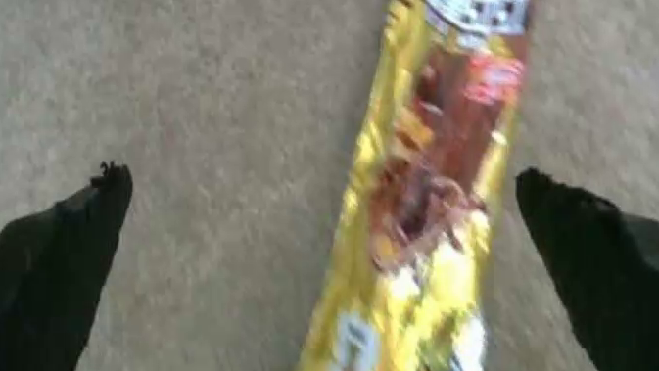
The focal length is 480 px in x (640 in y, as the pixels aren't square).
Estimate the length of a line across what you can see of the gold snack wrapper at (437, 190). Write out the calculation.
Actual size ≈ 6.5 cm
Edges: (351, 170), (499, 206)
Apparent size = √((499 - 351)² + (206 - 170)²) = 152 px
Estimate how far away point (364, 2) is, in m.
0.232
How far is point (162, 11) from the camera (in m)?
0.229
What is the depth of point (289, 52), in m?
0.225
